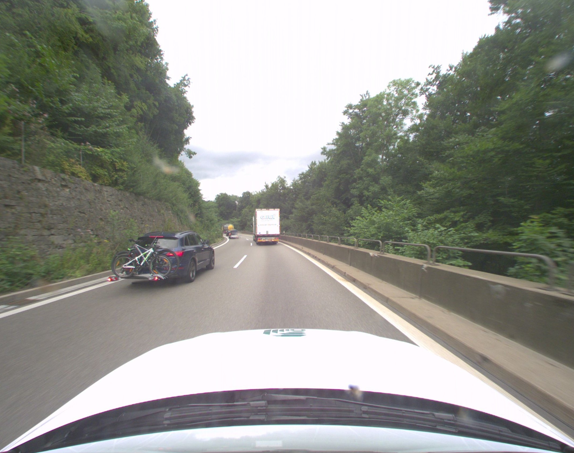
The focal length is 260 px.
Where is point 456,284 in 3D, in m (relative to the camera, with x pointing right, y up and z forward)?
(2.85, -0.97, 4.42)

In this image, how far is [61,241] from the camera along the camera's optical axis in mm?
8868

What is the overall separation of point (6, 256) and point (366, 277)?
9638 mm

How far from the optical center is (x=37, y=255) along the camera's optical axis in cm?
777

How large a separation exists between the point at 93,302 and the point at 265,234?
70.2ft

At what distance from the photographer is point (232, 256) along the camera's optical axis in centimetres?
1636

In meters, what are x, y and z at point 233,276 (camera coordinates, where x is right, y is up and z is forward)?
(-1.86, -1.72, 9.01)

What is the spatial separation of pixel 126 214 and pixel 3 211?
254 inches

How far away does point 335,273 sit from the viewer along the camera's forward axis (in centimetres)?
912

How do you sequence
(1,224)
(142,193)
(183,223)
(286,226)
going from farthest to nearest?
1. (286,226)
2. (183,223)
3. (142,193)
4. (1,224)

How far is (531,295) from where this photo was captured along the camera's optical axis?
3.12 m

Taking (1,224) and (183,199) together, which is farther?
(183,199)

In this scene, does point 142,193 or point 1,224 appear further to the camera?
point 142,193

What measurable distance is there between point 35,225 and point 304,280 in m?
8.66

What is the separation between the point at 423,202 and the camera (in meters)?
25.6

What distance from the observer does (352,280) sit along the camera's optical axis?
7.75 meters

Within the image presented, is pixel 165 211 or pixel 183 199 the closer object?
pixel 165 211

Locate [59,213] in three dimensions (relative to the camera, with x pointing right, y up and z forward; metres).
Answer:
(-8.14, 0.46, 9.11)

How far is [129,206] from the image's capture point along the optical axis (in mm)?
14133

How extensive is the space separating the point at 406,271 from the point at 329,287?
1.92 metres

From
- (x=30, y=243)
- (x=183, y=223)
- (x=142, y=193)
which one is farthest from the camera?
(x=183, y=223)

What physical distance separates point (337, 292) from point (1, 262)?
842 centimetres

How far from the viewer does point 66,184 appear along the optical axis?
9.92 metres
